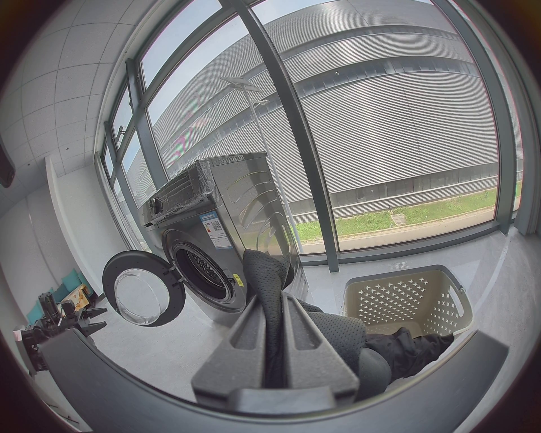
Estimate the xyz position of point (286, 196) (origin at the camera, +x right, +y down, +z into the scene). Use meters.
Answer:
(0.100, -0.130, 0.937)

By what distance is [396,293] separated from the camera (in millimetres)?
374

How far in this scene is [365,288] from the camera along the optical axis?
1.356 feet

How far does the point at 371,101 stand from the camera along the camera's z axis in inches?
20.82

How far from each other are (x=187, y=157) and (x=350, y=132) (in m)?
1.284

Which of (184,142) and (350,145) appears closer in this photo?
(350,145)

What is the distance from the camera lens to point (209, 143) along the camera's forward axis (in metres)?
1.017

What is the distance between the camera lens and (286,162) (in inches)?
33.89

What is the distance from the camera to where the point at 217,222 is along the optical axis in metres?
0.350

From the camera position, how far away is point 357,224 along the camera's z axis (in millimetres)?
863

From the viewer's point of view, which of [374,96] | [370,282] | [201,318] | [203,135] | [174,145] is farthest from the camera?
[174,145]

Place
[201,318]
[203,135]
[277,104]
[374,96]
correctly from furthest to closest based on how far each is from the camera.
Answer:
[203,135] → [201,318] → [277,104] → [374,96]

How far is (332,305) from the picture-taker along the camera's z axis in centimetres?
69.1

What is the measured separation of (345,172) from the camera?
2.449 ft

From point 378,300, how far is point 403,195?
0.633m

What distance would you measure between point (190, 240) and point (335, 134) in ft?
2.746

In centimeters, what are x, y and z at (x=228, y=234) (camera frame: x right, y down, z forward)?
(-10.7, 4.7, 35.7)

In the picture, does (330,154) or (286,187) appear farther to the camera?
(286,187)

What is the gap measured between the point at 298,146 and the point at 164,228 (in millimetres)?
688

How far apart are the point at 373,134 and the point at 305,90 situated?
420 millimetres

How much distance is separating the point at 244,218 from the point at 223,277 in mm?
233

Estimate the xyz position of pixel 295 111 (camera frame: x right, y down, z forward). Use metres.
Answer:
(0.114, -0.492, 0.597)

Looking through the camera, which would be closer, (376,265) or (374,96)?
(374,96)
